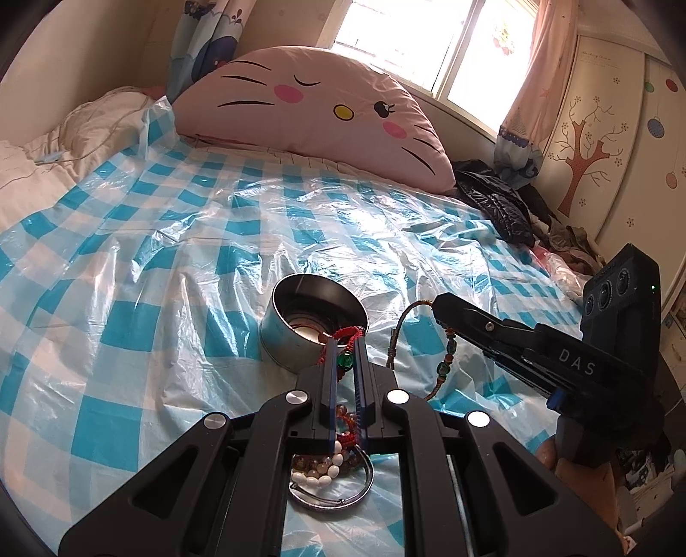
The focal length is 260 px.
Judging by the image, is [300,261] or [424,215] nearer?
[300,261]

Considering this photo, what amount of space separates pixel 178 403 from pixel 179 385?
0.052ft

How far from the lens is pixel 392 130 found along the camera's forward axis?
2.694 feet

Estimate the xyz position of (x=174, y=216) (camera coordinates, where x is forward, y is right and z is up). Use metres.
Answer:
(0.350, -0.263, 0.099)

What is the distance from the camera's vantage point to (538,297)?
21.90 inches

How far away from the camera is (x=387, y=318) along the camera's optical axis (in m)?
0.32

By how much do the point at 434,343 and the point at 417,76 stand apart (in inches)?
58.89

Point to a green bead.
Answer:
(346, 360)

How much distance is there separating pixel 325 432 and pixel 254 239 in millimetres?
342

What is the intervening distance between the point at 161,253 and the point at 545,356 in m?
0.37

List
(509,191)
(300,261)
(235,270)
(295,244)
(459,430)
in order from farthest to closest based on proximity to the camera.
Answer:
(509,191) → (295,244) → (300,261) → (235,270) → (459,430)

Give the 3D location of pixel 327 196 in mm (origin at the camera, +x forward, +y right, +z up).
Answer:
(632, -33, 204)

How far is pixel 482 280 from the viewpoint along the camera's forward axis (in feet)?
1.54

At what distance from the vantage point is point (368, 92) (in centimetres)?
76.7

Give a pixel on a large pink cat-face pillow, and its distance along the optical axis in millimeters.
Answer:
(317, 112), 738 millimeters

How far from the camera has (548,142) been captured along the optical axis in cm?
122.0

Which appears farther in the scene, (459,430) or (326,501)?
(326,501)

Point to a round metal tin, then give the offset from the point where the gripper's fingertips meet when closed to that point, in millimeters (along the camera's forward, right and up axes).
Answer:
(311, 325), offset (153, -31, -16)

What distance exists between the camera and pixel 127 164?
36.5 centimetres

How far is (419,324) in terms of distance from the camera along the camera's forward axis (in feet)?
1.05
